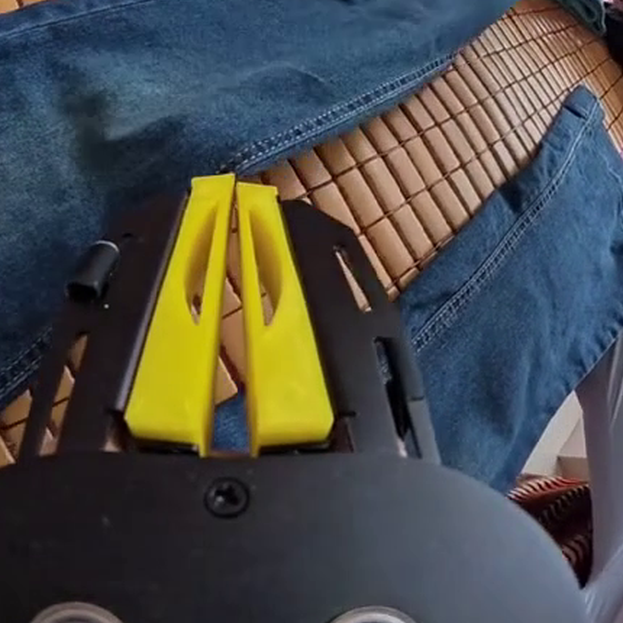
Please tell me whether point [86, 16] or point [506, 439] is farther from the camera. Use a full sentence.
For point [86, 16] versus point [506, 439], the deeper object is point [506, 439].
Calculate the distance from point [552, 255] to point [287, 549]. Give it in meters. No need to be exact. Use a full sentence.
In the real scene, point [552, 255] and point [287, 549] are separated by 0.36 meters, point to point.
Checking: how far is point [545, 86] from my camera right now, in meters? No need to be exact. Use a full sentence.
The z-distance from the camera to point [545, 86] is 0.39 meters.
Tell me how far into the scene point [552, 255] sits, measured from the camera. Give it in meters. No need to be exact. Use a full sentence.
The distance between the lens and point [552, 255] is 0.34 meters.
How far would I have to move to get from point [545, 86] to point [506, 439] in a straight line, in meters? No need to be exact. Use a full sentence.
Point [506, 439] lies at a distance from point [545, 86] of about 0.38 meters.
